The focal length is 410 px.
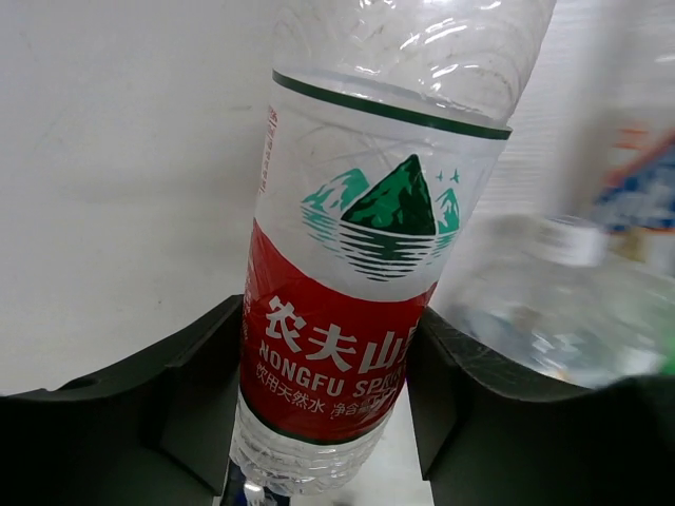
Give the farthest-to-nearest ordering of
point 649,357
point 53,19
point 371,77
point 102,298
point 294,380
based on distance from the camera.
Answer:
1. point 102,298
2. point 649,357
3. point 53,19
4. point 294,380
5. point 371,77

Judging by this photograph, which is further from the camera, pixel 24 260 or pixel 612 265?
pixel 24 260

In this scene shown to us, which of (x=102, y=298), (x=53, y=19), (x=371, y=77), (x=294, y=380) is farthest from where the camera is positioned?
(x=102, y=298)

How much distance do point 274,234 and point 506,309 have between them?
0.598ft

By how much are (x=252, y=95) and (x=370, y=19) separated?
0.435 feet

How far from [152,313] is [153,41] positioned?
137mm

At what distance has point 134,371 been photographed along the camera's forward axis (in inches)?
3.19

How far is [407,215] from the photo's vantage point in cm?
8.2

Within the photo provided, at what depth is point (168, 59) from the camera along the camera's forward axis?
0.605 feet

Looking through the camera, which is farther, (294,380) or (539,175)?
(539,175)

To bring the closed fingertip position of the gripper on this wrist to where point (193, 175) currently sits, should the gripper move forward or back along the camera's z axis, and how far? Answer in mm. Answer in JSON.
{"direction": "forward", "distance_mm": 53}

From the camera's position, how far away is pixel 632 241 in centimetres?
18.2

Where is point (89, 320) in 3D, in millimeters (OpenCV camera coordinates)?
(-140, 35, 228)

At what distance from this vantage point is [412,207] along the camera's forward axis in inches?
3.19

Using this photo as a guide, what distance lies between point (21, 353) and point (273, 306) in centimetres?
21.8

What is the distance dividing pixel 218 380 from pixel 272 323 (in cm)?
2.5

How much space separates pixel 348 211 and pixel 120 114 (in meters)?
0.162

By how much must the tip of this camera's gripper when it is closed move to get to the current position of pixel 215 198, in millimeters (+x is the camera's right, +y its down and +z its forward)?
(-57, -46, 57)

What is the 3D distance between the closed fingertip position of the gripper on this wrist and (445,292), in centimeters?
10.2

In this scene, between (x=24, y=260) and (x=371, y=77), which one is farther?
(x=24, y=260)

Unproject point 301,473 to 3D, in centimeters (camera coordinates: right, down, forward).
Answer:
(-1.2, 6.5, 12.4)

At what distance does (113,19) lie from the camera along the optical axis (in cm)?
17.8

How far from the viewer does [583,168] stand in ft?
0.680

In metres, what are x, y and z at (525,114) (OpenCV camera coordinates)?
(0.089, -0.070, 0.197)

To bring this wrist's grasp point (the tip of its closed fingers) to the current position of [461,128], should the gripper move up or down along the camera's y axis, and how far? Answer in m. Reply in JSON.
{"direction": "up", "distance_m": 0.041}

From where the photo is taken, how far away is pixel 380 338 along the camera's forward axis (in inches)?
3.94

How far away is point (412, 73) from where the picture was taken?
73 millimetres
